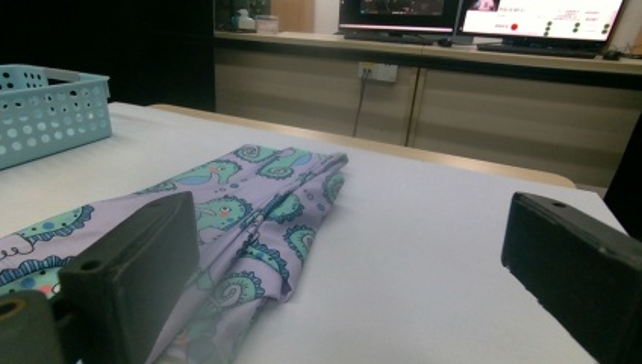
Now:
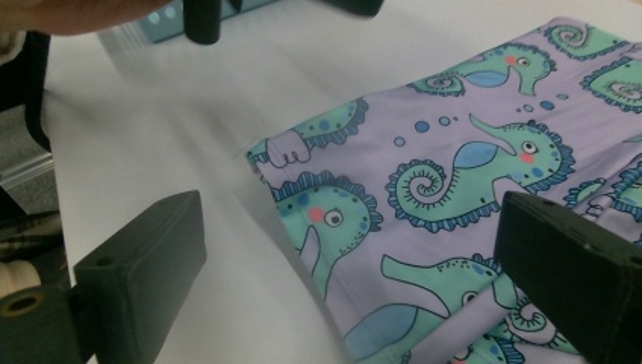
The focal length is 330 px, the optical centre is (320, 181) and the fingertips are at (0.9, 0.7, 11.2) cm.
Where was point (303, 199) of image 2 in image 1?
[28, 282]
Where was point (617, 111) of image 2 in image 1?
[273, 180]
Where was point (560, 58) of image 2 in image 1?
[244, 163]
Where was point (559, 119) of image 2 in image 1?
[242, 191]
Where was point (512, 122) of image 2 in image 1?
[212, 198]
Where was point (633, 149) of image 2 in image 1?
[276, 193]
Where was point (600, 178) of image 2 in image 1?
[258, 209]
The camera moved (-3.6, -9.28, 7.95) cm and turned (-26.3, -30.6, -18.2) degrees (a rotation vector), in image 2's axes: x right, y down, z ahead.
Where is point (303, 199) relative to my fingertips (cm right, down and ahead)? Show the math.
Match in image 1: (28, 282)
Lens distortion: small
Corrected for the turn = (28, 282) rotated by (26.3, 30.6, 18.2) degrees = (263, 70)
Shift in y = 70 - 199 = -129 px
Pixels from centre = 70 - 181 = -111 px
Depth = (focal length · move down - pixels from centre · move ahead) / shift = (330 · (-9.28) - (-111) · 7.95) / (-129) = (-3062.4 - (-882.45)) / (-129) = -2179.95 / (-129) = 16.9 cm
Right of the camera = (x - centre x) · depth / focal length = (303 - 320) · 16.9 / 330 = -0.9 cm
Down from the camera = (y - centre y) · depth / focal length = (199 - 181) · 16.9 / 330 = 0.9 cm
From the fingertips = (right, down, depth) - fingertips = (-0.9, 0.9, 16.9) - (0.9, 0.7, 11.2) = (-1.8, 0.2, 5.7) cm
Would closing now pinch that exact spot? no
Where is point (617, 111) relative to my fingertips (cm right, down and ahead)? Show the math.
Match in image 1: (273, 180)
Lens distortion: small
Corrected for the turn = (273, 180) rotated by (26.3, 30.6, 18.2) degrees = (495, 23)
Shift in x = 495 - 617 = -122 px
Pixels from centre = 495 - 320 = 175 px
Depth = (focal length · move right - pixels from centre · move ahead) / shift = (330 · (-3.6) - 175 · 7.95) / (-122) = (-1188 - 1391.25) / (-122) = -2579.25 / (-122) = 21.1 cm
Right of the camera = (x - centre x) · depth / focal length = (617 - 320) · 21.1 / 330 = 19.0 cm
Down from the camera = (y - centre y) · depth / focal length = (111 - 181) · 21.1 / 330 = -4.5 cm
From the fingertips = (right, down, depth) - fingertips = (19.0, -4.5, 21.1) - (0.9, 0.7, 11.2) = (18.1, -5.2, 9.9) cm
Would closing now pinch that exact spot? no
